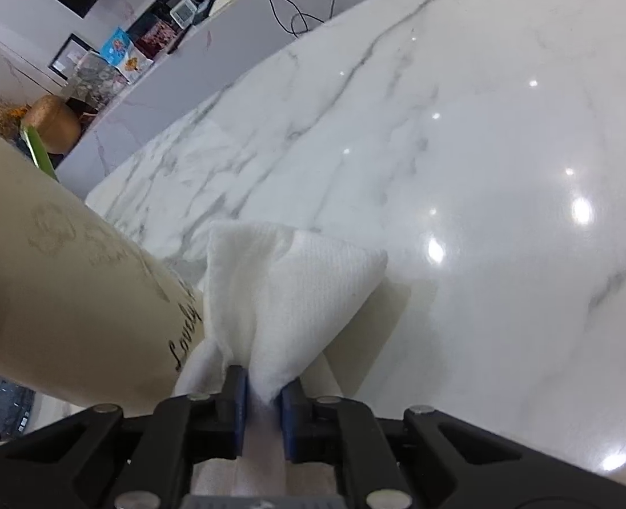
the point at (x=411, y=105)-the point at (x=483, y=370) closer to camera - The point at (x=483, y=370).
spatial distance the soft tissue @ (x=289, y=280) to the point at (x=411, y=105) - 152mm.
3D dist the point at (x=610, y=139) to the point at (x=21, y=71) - 2429mm.
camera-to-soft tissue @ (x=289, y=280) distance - 131mm.
